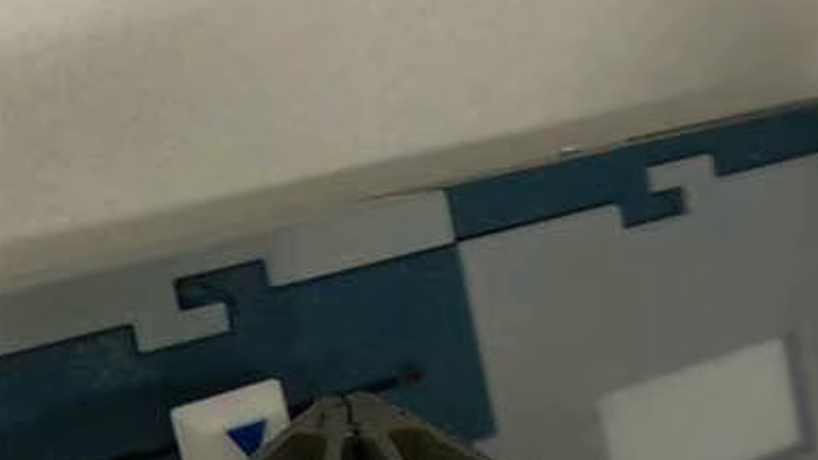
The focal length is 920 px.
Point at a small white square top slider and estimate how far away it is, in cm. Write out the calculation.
Pixel: (232, 422)
Endpoints: (179, 451), (286, 417)
Apparent size = √((286 - 179)² + (451 - 417)²) = 112 px
Real size ≈ 1.9 cm
Depth = focal length × real size / apparent size = 920 × 1.9 / 112 = 15.6 cm
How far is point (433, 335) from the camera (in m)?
0.170
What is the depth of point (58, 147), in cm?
23.4
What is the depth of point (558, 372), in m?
0.179
